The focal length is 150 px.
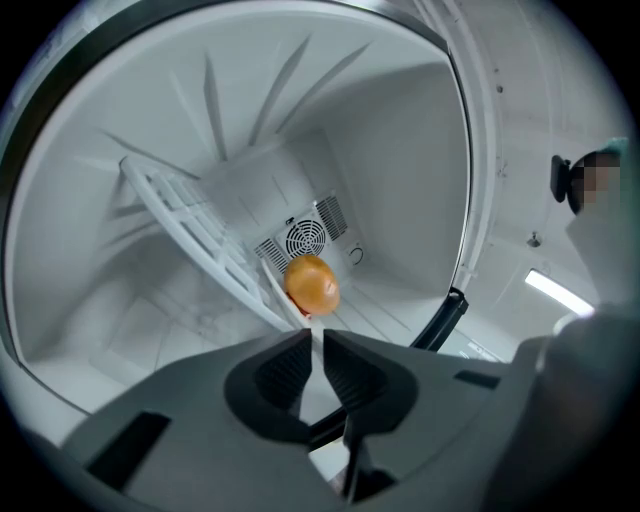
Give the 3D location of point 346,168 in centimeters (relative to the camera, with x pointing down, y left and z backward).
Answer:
(-16.0, -4.9, -24.9)

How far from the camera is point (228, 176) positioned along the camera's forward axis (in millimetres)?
179

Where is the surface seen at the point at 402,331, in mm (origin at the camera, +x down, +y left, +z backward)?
(141, -156, -245)

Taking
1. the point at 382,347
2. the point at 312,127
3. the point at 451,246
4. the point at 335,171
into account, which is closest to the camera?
the point at 382,347

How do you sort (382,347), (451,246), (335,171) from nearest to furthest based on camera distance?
(382,347), (451,246), (335,171)

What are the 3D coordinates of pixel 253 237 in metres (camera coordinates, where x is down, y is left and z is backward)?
(-0.031, 0.107, -0.232)

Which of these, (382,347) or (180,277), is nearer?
(382,347)

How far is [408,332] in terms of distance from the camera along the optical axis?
239 mm

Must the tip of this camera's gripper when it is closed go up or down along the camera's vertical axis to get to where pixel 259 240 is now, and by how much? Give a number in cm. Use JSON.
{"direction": "up", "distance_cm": 8.0}

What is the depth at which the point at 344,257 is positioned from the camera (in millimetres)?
348

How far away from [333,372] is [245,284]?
0.294ft

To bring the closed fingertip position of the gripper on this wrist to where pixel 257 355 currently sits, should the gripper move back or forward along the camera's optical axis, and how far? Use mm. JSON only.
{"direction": "back", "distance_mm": 48}

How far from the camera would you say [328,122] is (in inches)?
7.71

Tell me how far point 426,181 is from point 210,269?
0.233m

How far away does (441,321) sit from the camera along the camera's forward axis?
0.236 meters

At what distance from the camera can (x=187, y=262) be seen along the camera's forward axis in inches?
7.42

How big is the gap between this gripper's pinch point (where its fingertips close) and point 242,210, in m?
0.201

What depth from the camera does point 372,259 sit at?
0.384 metres

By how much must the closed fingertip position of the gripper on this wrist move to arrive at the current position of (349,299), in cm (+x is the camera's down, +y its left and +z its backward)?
(4.9, -6.3, -23.4)

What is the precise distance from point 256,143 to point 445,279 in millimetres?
366

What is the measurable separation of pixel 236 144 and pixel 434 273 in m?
0.352

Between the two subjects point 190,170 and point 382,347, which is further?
point 190,170

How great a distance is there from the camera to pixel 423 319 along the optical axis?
0.242 metres

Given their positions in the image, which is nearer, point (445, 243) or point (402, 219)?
point (445, 243)

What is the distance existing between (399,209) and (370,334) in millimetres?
236

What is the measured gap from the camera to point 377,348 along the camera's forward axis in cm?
7.1

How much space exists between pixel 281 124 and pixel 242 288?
180 millimetres
